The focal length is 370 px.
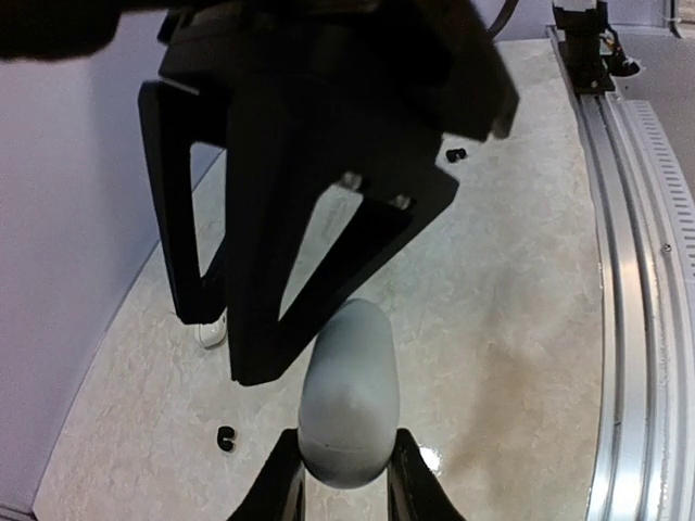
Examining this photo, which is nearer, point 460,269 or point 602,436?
point 602,436

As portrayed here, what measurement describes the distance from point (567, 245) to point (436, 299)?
0.15 m

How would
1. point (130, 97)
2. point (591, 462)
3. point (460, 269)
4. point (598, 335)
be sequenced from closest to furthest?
point (591, 462)
point (598, 335)
point (460, 269)
point (130, 97)

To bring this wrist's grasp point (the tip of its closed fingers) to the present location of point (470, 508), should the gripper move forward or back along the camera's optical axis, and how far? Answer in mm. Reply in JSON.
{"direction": "forward", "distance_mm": 133}

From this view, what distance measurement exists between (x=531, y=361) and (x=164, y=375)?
0.43 m

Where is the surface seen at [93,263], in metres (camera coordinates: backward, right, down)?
(-0.565, -0.452, 0.014)

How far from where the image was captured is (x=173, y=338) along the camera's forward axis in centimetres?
47.3

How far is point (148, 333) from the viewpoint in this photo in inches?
19.76

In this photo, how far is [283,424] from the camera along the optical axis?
33.3cm

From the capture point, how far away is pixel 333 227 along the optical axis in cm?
47.6

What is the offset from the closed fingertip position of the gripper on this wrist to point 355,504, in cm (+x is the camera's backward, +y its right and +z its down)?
(-16.8, 0.9, 15.4)

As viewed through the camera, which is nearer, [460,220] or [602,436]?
[602,436]

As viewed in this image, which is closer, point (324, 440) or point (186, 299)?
point (324, 440)

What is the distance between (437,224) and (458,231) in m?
0.03

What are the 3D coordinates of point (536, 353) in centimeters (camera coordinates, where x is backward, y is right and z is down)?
(-27.9, 16.4, 8.3)

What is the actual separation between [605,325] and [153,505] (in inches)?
19.78

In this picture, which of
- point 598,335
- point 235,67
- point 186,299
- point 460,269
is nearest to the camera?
point 235,67

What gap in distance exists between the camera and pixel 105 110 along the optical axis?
56.2cm

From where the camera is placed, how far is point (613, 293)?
0.28m

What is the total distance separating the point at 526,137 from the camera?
0.44m

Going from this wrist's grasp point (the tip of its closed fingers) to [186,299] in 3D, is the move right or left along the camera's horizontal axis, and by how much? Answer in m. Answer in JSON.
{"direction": "left", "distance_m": 0.051}

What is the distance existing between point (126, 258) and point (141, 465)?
404 mm

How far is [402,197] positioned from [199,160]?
0.79m

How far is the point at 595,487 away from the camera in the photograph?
0.19 m

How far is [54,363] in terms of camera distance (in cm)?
48.7

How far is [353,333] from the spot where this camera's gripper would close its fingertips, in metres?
0.03

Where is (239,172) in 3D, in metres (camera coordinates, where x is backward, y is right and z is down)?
(-0.066, -0.020, -0.016)
